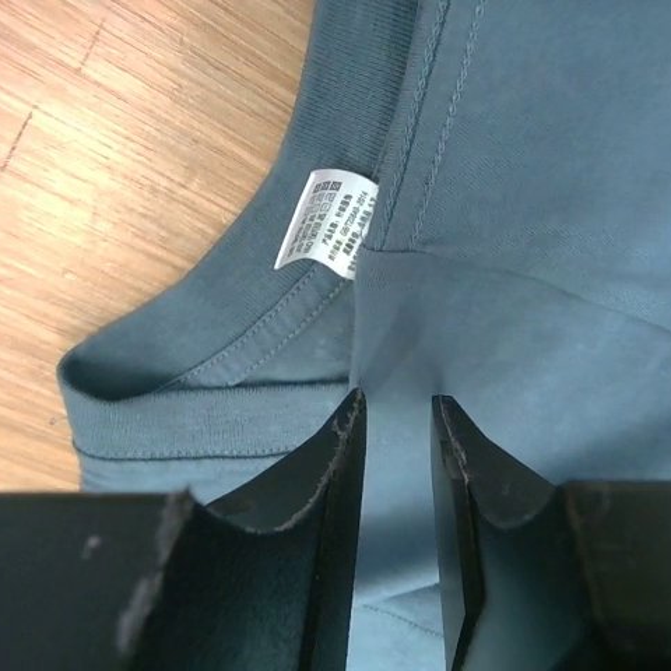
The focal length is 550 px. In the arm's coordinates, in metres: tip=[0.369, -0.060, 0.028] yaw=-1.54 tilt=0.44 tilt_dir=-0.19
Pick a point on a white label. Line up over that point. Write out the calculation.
White label: at (330, 215)
Spot straight below the gripper: (399, 392)
Error right in the image ≈ -0.016 m
Error up in the image ≈ 0.052 m
Image right, in the arm's axes = (cos(yaw), sin(yaw)) = (cos(-1.54), sin(-1.54)) = (0.031, -1.000)
Image up, in the arm's axes = (-sin(yaw), cos(yaw)) = (1.000, 0.031)
Move = error right × image right + error up × image up = -0.016 × (0.031, -1.000) + 0.052 × (1.000, 0.031) = (0.052, 0.018) m
New position = tip + move = (0.369, -0.060) + (0.052, 0.018) = (0.421, -0.042) m
Distance to move = √(0.052² + 0.018²) = 0.055 m
Already lined up (within 0.02 m)? 0.055 ≥ 0.02, so no
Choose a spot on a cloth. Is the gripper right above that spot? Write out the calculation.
Cloth: at (636, 210)
Spot straight below the gripper: (399, 392)
Error right in the image ≈ 0.060 m
Error up in the image ≈ 0.051 m
Image right, in the arm's axes = (cos(yaw), sin(yaw)) = (cos(-1.54), sin(-1.54)) = (0.031, -1.000)
Image up, in the arm's axes = (-sin(yaw), cos(yaw)) = (1.000, 0.031)
Move = error right × image right + error up × image up = 0.060 × (0.031, -1.000) + 0.051 × (1.000, 0.031) = (0.053, -0.058) m
New position = tip + move = (0.369, -0.060) + (0.053, -0.058) = (0.422, -0.118) m
Distance to move = √(0.053² + (-0.058)²) = 0.079 m
Lined up (within 0.02 m)? 0.079 ≥ 0.02, so no
